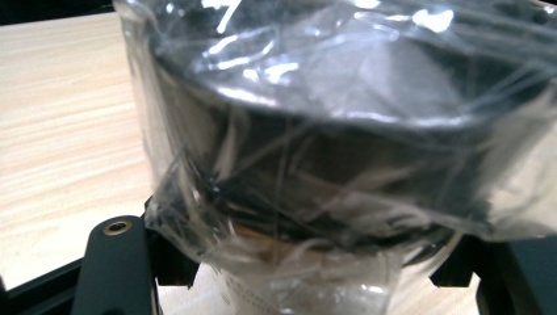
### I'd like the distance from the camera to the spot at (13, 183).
199 mm

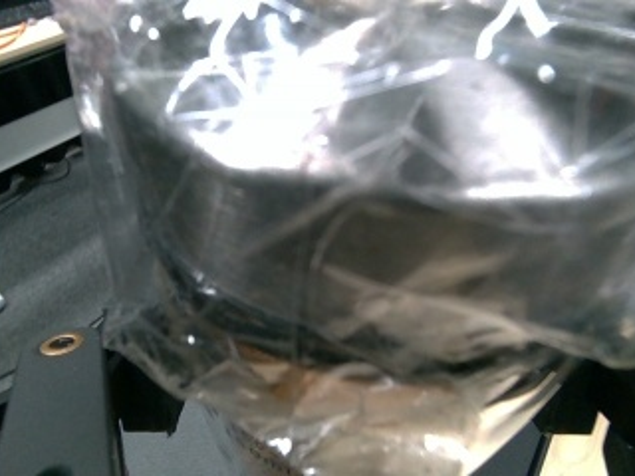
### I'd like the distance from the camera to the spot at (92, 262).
1543 mm

